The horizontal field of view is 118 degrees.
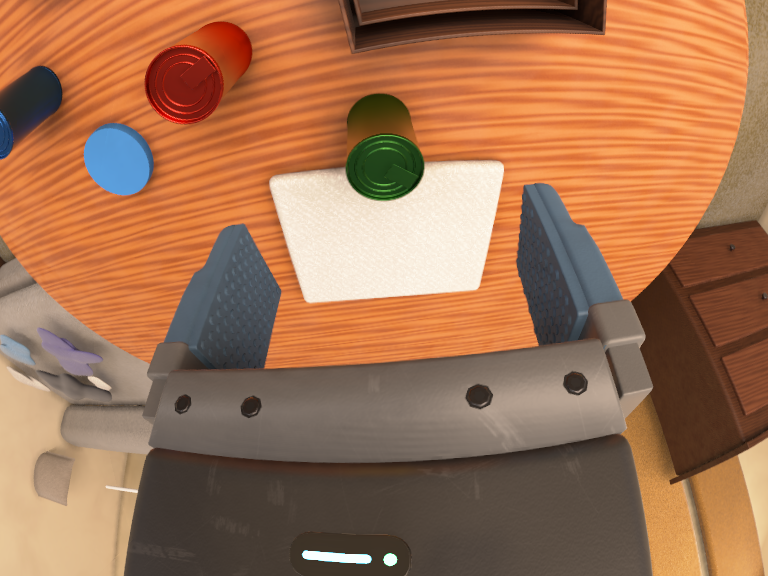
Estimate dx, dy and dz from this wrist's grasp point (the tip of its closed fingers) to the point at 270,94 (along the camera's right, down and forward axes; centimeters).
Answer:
(-10.6, -16.3, 17.0)

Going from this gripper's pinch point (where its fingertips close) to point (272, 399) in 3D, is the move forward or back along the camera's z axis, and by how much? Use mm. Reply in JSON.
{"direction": "back", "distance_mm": 63}

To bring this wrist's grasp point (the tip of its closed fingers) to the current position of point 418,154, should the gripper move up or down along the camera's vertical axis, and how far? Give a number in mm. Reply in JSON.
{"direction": "up", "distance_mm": 86}

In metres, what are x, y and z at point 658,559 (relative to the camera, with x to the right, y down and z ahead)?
(1.394, 1.379, 1.155)

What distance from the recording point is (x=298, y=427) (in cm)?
6.3

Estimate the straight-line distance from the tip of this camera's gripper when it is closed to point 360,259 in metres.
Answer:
0.325

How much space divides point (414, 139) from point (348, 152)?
52mm

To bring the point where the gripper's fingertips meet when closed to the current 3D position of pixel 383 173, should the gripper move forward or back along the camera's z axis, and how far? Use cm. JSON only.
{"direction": "forward", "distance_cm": 15.3}

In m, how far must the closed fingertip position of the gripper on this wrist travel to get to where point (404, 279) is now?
0.359

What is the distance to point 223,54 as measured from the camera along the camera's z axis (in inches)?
8.27

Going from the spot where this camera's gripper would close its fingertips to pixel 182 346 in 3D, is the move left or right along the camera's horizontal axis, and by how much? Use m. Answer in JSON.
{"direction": "left", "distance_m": 0.055}

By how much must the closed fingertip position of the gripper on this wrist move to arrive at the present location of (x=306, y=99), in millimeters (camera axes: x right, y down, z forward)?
(-73, -159, 179)

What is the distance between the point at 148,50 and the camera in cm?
24.3

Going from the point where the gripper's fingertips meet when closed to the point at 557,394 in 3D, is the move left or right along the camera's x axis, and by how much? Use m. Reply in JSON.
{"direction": "right", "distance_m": 0.029}

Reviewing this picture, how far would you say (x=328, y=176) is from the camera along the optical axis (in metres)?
0.361

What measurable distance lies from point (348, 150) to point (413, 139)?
0.168ft

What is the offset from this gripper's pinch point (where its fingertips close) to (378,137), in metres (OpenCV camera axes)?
(-0.005, -0.093, 0.124)

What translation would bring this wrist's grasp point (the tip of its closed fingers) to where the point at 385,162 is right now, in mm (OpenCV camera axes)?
(0, -81, 145)

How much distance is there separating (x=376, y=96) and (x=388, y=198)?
0.330 ft

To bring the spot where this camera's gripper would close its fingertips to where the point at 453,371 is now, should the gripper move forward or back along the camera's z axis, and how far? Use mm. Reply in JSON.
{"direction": "back", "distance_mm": 65}
